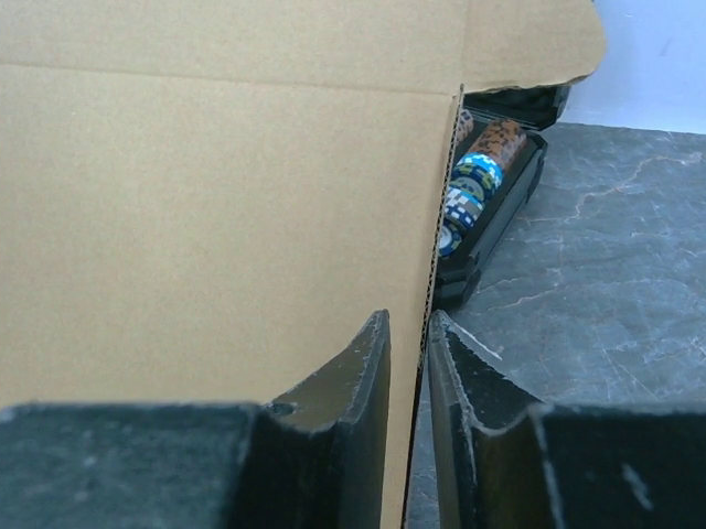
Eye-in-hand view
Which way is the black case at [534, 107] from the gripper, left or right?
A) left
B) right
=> B)
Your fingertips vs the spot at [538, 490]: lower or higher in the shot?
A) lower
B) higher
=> B)
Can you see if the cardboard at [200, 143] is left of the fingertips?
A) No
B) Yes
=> B)
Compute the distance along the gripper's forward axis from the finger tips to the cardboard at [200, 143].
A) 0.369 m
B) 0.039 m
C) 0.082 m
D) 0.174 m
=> C)
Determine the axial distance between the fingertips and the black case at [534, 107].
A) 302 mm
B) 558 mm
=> A)
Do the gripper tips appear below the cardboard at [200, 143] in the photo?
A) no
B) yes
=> B)
